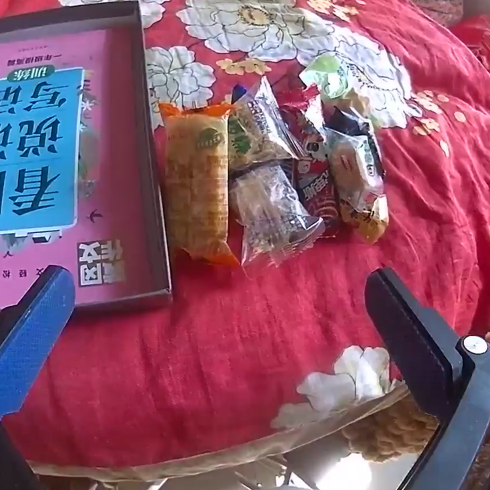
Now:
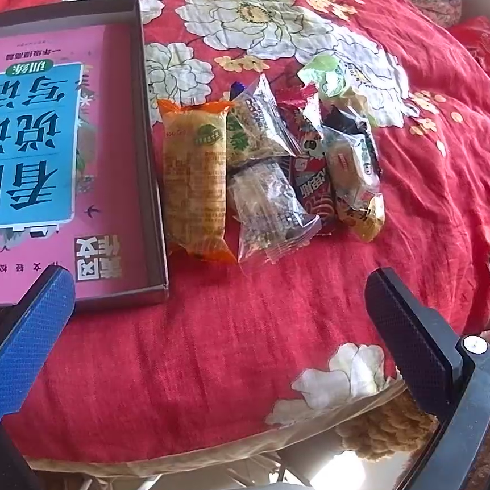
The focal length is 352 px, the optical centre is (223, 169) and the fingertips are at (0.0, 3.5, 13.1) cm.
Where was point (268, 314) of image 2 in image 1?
[272, 317]
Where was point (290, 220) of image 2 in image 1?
[293, 223]
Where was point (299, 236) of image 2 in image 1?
[302, 238]
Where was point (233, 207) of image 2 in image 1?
[236, 210]
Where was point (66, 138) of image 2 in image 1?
[68, 144]
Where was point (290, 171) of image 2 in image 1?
[292, 174]
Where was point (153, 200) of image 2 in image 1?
[156, 204]
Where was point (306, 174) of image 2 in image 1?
[309, 176]
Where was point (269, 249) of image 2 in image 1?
[272, 252]
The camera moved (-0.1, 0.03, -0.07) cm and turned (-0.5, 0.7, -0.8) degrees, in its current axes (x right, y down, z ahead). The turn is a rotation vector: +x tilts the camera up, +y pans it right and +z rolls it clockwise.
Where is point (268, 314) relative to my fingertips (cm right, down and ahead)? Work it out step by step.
In image 1: (272, 317)
Lens distortion: too large to triangulate
Depth ≈ 20.3 cm
Right of the camera ≈ 2.8 cm
Down from the camera ≈ 8.9 cm
Offset = (right, down, depth) - fingertips = (2.8, 8.9, 20.3) - (0.0, 3.5, 13.1) = (2.8, 5.4, 7.2) cm
Would closing now pinch that exact spot? no
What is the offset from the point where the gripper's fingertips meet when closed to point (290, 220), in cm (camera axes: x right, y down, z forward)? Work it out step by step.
In image 1: (293, 223)
Lens distortion: small
Without the rotation = (293, 223) rotated by (0.5, -0.7, 0.8) degrees = (288, 221)
Shift in x = 288 - 290 = -2 px, too small to triangulate
Depth ≈ 20.4 cm
Right of the camera ≈ 4.0 cm
Down from the camera ≈ 3.1 cm
Offset = (right, down, depth) - fingertips = (4.0, 3.1, 20.4) - (0.0, 3.5, 13.1) = (4.0, -0.4, 7.3) cm
Would closing now pinch that exact spot? no
